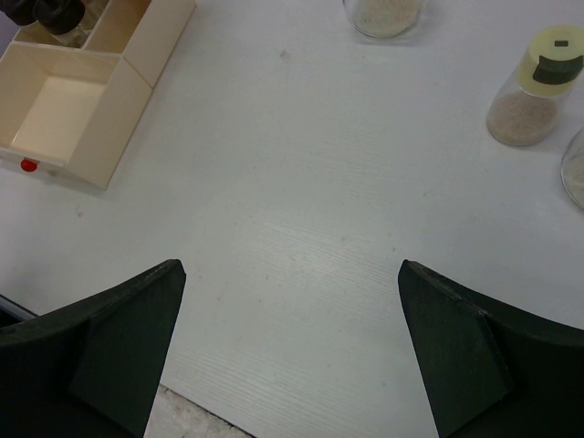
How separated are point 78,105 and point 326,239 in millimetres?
452

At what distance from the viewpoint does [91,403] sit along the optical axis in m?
0.08

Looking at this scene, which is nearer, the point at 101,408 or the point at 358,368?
the point at 101,408

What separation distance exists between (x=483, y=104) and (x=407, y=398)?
1.049 feet

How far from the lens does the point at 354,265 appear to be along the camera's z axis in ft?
1.23

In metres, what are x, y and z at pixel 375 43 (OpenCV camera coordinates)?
(0.112, -0.225, 0.461)

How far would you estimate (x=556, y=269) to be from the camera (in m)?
0.33

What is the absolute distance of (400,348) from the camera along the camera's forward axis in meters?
0.34

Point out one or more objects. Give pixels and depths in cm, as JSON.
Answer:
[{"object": "tray", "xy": [64, 100], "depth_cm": 56.8}, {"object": "yellow-green-capped bottle", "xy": [537, 87], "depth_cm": 30.3}]

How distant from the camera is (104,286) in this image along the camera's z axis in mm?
442

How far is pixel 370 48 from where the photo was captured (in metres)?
0.46

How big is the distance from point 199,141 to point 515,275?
394mm

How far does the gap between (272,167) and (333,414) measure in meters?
0.27

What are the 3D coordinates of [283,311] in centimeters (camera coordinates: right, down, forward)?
(-0.6, 9.9, 37.8)

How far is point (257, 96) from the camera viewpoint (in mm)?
480

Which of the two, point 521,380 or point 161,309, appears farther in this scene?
point 161,309

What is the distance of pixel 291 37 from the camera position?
49.8cm

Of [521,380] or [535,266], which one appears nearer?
[521,380]
